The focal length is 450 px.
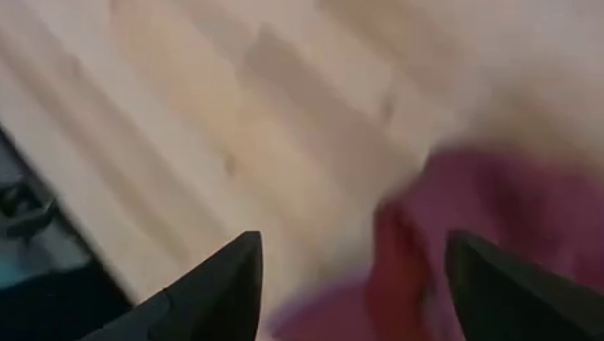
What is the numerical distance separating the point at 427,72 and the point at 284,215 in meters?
0.13

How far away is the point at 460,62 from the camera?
8.50 inches

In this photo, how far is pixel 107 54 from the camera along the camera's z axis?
0.36 meters

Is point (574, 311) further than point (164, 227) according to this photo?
No

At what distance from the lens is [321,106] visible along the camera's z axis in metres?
0.26

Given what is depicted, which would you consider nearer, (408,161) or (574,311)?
(574,311)

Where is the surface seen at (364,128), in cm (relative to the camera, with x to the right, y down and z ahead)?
(3.6, -2.4, 25.1)

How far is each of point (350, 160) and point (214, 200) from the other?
117mm

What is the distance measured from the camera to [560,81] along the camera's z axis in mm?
193

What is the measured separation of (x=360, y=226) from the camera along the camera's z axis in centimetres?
26.3

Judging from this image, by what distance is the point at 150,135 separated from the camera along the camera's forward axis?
35.2 cm

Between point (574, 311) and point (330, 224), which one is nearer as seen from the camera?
point (574, 311)

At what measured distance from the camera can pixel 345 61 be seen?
0.820 ft

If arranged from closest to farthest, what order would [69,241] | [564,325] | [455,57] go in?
[564,325] → [455,57] → [69,241]

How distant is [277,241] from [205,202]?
0.223 ft

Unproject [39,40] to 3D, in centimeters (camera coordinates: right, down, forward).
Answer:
(-23.9, -11.8, 41.4)

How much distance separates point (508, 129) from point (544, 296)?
0.16 metres

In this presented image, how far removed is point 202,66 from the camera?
1.015ft

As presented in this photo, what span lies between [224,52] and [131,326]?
0.840ft

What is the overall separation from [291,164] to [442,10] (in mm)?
125

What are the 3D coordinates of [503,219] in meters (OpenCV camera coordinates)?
(0.092, 0.022, 0.199)

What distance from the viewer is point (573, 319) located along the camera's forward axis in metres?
0.06

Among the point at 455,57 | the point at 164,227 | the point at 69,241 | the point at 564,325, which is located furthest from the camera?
the point at 69,241
